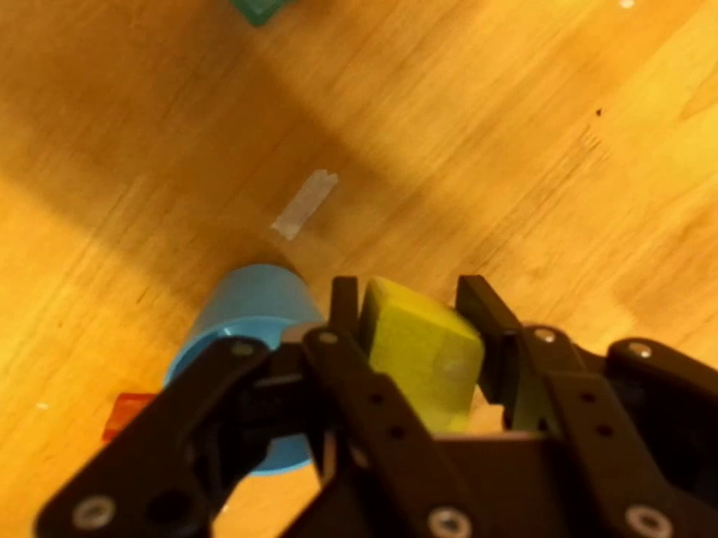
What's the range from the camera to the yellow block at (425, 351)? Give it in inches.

5.9 in

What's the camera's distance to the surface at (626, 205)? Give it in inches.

12.5 in

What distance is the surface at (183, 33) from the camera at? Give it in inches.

10.0 in

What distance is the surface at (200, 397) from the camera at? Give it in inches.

4.0 in

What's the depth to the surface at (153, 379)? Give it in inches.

12.5 in

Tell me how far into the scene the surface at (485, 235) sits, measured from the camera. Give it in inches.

12.3 in

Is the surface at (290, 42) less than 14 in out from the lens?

yes

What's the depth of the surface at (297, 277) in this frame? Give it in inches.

11.7 in

